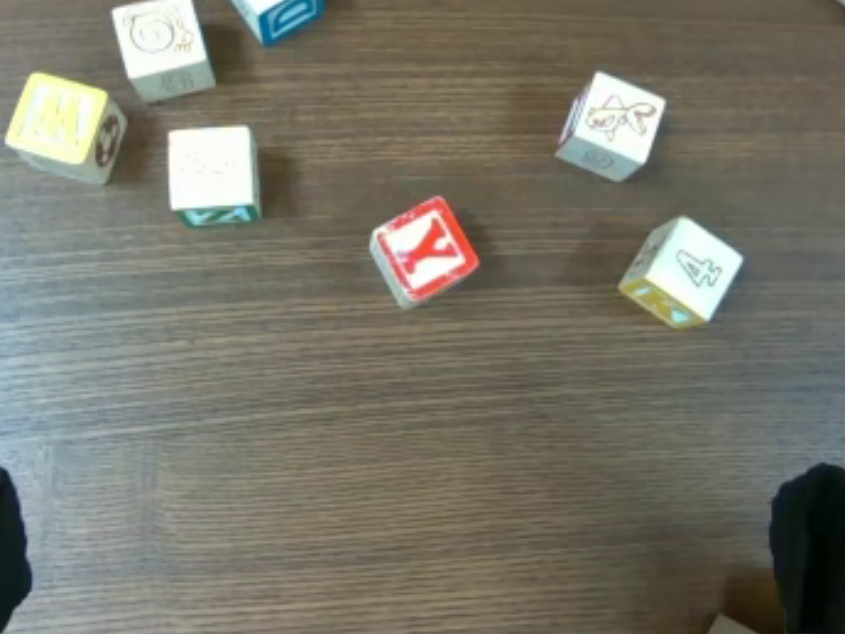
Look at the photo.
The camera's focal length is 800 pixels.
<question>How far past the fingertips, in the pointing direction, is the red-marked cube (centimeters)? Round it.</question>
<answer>19</answer>
